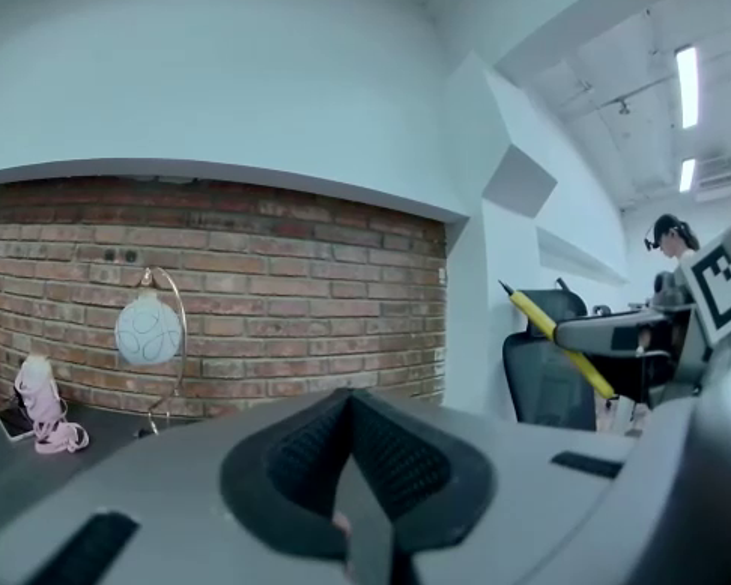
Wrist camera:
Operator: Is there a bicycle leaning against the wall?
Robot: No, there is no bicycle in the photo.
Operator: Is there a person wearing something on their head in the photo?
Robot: Yes, a person on the right is wearing a dark headset or cap.
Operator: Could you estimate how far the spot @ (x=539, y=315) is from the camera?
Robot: 7.9 inches
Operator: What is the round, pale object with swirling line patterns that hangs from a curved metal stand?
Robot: A hanging ornament
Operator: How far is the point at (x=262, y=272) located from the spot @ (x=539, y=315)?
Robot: 24.1 inches
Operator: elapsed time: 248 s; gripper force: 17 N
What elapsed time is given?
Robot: The elapsed time given is 248 s.
